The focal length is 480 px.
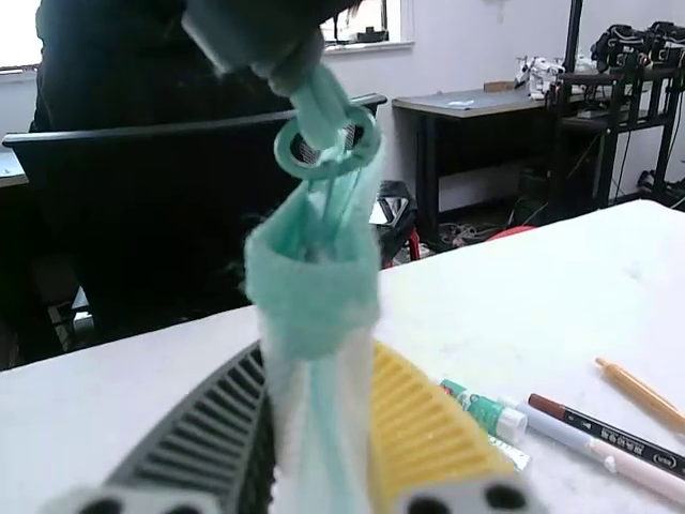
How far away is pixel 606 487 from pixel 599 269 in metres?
0.370

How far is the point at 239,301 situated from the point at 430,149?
174.5 centimetres

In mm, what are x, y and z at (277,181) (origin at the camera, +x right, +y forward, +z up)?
(-89, 654, 107)

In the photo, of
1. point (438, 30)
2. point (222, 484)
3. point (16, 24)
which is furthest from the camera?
point (438, 30)

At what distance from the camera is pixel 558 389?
414 millimetres

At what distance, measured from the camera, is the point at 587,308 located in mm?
535

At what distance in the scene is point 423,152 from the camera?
2293mm

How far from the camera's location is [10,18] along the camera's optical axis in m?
1.676

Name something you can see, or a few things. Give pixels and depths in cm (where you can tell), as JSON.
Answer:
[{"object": "green-and-white tube", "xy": [482, 409]}, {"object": "black chair", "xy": [162, 214], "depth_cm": 60.5}, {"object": "white pen", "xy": [609, 454], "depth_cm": 31.3}, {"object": "brown marker", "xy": [605, 434], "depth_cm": 32.5}, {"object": "teal pouch", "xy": [316, 322]}]

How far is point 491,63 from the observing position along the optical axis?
2450 millimetres

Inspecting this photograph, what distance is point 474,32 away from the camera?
7.801ft

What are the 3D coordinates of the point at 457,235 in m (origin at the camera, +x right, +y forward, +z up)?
(0.571, 2.420, 0.126)

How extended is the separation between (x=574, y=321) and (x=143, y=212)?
0.511 m

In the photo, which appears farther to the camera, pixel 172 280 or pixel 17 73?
pixel 17 73

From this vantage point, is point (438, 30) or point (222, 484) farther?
point (438, 30)

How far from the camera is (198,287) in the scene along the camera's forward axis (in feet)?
2.235

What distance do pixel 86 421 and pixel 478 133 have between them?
7.294 ft

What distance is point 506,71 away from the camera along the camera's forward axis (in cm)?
248.6
